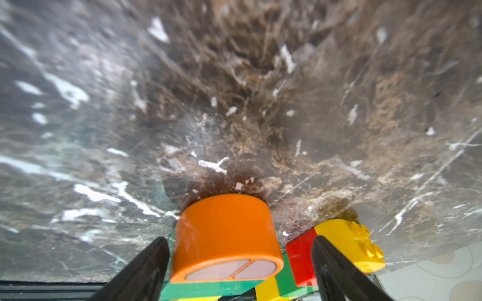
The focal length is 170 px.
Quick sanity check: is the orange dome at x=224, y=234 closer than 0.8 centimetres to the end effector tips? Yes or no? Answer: No.
